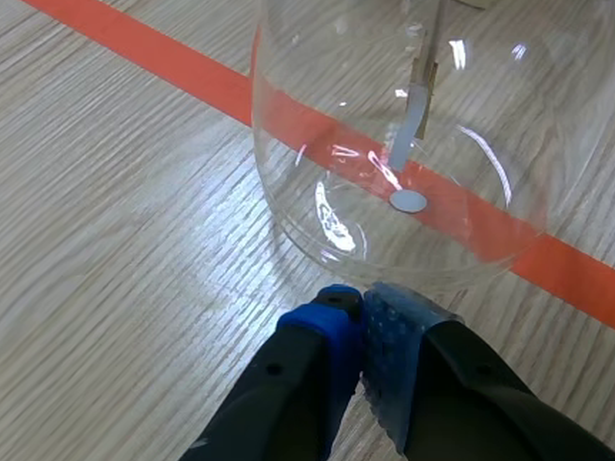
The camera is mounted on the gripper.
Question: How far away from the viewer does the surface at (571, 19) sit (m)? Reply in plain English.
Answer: The surface at (571, 19) appears at a camera distance of 0.240 meters.

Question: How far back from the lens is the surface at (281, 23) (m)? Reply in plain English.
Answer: The surface at (281, 23) has a depth from the camera of 0.241 meters.

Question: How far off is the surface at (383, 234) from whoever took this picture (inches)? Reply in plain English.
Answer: The surface at (383, 234) appears at a camera distance of 7.1 inches.

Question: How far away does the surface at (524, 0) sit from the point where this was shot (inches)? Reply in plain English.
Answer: The surface at (524, 0) lies at roughly 9.7 inches from the camera.

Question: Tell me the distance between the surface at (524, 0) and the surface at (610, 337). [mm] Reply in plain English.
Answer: The vector from the surface at (524, 0) to the surface at (610, 337) has a length of 155 millimeters.

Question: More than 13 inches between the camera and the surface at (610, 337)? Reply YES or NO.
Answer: NO

